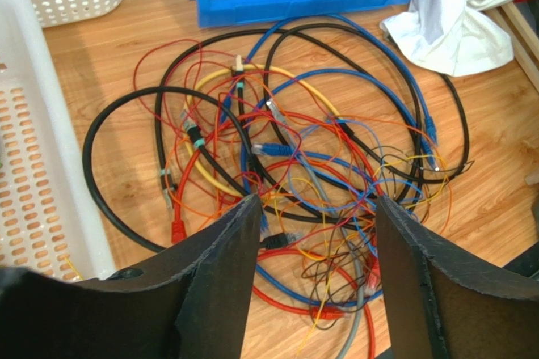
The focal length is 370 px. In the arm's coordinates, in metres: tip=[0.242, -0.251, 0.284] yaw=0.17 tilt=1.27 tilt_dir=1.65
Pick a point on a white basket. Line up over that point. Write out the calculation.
White basket: at (33, 227)
Going straight down, the gripper lands at: (247, 267)
Gap right in the image ≈ -0.205 m
Gap up in the image ≈ 0.028 m
Image right, in the arm's axes = (cos(yaw), sin(yaw)) = (cos(0.17), sin(0.17)) = (0.986, 0.169)
Image up, in the arm's axes = (-sin(yaw), cos(yaw)) = (-0.169, 0.986)
Move = gap right × image right + gap up × image up = -0.205 × (0.986, 0.169) + 0.028 × (-0.169, 0.986) = (-0.207, -0.007) m
Goal = tip + move = (0.242, -0.251) + (-0.207, -0.007) = (0.035, -0.258) m
Distance to move = √((-0.207)² + (-0.007)²) = 0.207 m
Lined up before the move (within 0.02 m)? 0.207 ≥ 0.02, so no
